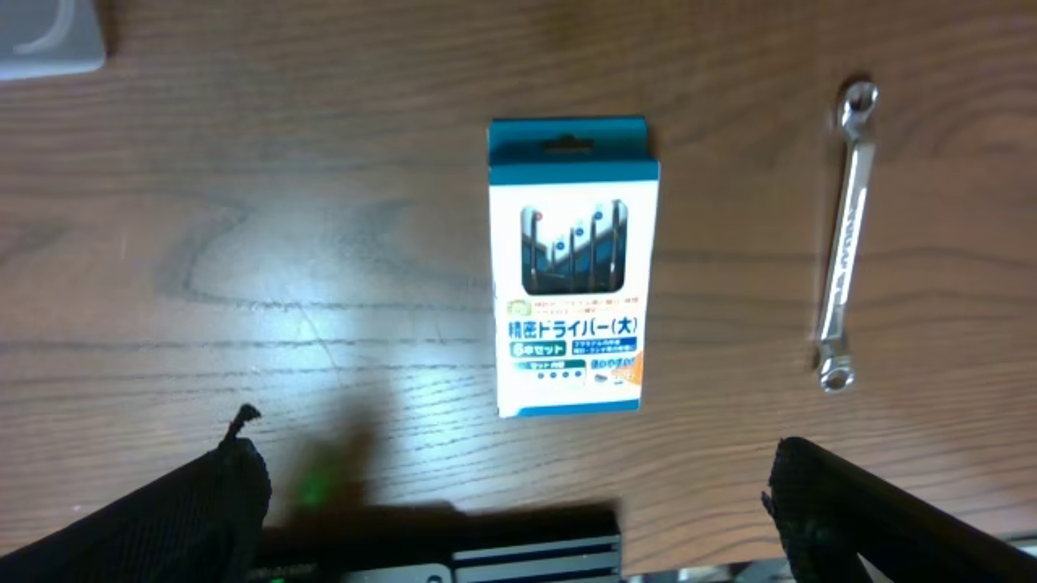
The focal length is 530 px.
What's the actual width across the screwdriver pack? 7.3 cm
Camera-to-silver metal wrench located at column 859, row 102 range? 24.7 cm
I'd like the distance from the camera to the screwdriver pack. 23.1 cm
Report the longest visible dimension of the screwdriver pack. 14.7 cm
